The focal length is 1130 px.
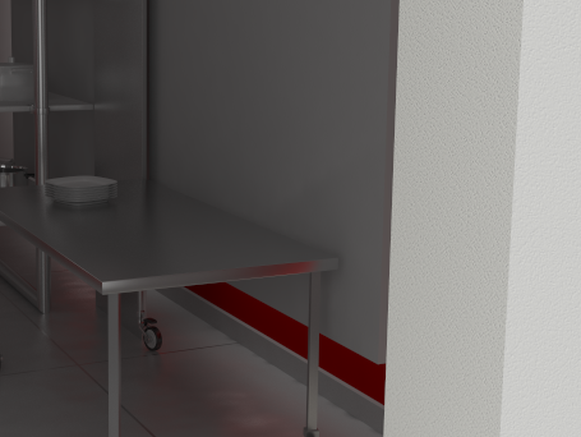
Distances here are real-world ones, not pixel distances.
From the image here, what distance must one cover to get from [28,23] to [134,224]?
2.88m

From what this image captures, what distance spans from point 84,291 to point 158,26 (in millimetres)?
1558

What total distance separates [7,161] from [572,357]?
16.1 feet

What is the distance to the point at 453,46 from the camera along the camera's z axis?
1.65 m

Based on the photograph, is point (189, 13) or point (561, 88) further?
point (189, 13)

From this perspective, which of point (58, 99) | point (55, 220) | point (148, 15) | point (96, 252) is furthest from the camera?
point (58, 99)

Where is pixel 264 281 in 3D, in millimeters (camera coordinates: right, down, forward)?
(-86, 213, 3843)

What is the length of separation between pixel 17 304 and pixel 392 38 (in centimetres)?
282

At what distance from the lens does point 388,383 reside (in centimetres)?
188

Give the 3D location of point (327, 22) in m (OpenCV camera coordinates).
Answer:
(0.11, -0.58, 3.35)

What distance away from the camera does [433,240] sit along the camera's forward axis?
1.73 metres

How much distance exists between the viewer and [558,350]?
5.41ft

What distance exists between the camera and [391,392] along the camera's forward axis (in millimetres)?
1871

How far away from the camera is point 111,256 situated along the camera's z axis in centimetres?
326

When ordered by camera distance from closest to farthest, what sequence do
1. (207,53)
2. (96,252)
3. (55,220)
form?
(96,252)
(55,220)
(207,53)

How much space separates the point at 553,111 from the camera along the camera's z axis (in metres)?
1.56

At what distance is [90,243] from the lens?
3414 millimetres

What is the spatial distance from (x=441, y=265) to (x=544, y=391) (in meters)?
0.24

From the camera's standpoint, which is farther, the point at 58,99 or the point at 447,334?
the point at 58,99

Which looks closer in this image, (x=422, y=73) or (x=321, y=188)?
(x=422, y=73)

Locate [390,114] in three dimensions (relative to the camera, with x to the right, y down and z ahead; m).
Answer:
(0.27, -0.29, 3.11)

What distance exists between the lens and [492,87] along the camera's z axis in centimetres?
158

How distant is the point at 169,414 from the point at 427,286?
91.7 inches
